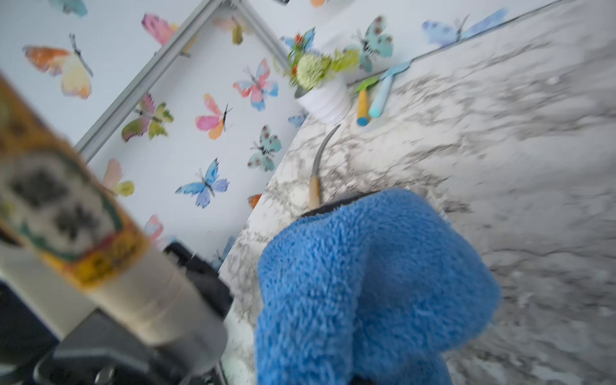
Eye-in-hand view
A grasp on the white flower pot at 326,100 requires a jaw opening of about 11.7cm.
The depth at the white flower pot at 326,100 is 52.1cm.
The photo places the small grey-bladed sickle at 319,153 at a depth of 55.7cm.
